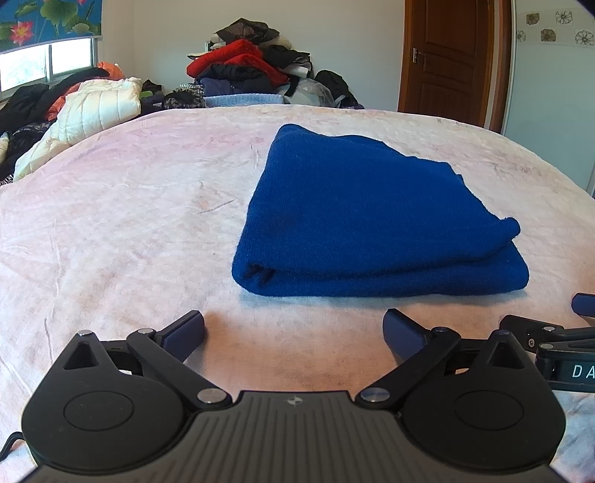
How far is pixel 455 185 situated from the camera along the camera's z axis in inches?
8.53

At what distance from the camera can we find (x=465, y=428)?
4.2cm

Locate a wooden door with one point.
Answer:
[446, 56]

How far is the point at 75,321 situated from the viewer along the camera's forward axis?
133 millimetres

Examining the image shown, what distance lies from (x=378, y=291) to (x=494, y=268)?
89 mm

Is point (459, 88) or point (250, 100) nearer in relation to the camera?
point (250, 100)

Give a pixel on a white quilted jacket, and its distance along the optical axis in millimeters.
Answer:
(89, 112), 569 millimeters

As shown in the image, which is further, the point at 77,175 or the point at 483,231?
the point at 77,175

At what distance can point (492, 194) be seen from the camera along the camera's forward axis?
29.8 centimetres

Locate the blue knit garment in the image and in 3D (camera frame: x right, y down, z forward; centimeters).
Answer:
(372, 219), at (5.6, -1.9, 19.3)

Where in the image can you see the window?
[41, 63]

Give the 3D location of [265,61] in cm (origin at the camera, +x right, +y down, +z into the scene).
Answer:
(-19.2, -124.7, 156.3)

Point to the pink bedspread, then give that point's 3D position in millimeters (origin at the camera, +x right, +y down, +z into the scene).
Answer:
(123, 223), at (-158, -22, 223)

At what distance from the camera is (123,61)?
188.8 centimetres

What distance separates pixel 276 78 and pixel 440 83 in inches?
54.87

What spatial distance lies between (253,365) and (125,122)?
29.47 inches

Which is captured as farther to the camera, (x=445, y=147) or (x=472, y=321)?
(x=445, y=147)

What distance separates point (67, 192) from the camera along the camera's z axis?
0.28 meters

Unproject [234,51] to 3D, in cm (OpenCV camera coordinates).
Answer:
(-37.6, -122.6, 140.8)

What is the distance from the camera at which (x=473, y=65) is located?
1.65m

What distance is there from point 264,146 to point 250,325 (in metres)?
0.31

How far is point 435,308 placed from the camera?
0.508ft
